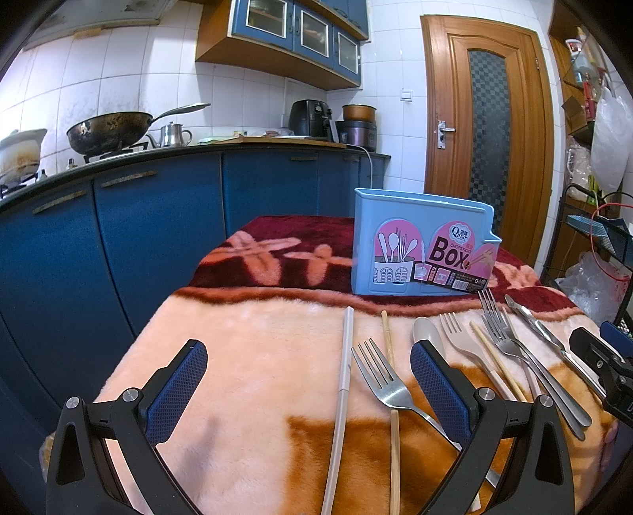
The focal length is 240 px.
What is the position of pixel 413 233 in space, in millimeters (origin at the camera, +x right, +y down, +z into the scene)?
(103, -38, 229)

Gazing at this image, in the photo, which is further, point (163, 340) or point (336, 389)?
point (163, 340)

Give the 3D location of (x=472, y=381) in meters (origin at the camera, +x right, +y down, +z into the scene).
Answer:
(0.123, 0.084, 0.142)

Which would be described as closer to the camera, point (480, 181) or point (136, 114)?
point (136, 114)

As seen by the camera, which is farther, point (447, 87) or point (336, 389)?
point (447, 87)

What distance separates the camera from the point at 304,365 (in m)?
0.17

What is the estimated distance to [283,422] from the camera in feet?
0.42

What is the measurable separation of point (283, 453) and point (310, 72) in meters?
1.66

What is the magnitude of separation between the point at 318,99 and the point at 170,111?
4.196 feet

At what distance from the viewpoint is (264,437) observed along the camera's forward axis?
116 millimetres

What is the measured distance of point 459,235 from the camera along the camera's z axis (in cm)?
22.7

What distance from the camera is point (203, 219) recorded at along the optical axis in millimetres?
650

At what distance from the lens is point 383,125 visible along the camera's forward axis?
1411 millimetres

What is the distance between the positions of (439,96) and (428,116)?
164 mm

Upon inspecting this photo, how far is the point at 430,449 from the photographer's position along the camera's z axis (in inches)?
4.02

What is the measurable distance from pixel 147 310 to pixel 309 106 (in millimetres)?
1202

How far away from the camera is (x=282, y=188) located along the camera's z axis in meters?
0.86
